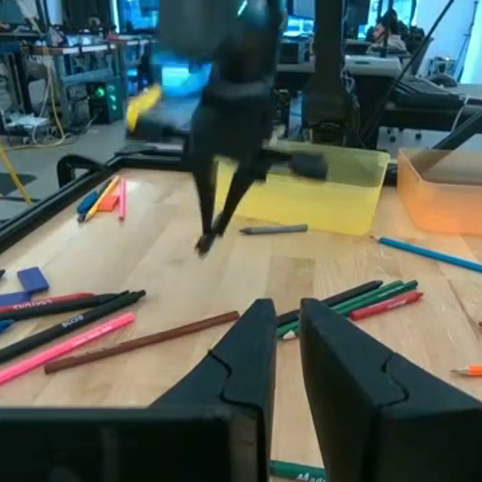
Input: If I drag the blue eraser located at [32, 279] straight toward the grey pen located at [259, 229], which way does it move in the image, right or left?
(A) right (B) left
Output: A
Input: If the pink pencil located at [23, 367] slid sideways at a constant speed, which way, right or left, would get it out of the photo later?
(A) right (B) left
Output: A
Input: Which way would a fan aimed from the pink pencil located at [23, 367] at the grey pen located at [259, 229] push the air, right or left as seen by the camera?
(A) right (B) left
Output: A
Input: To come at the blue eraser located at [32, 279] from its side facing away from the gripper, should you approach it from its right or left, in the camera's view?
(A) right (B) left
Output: B
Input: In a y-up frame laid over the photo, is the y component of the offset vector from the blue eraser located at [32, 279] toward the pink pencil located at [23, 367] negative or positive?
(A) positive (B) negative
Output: B
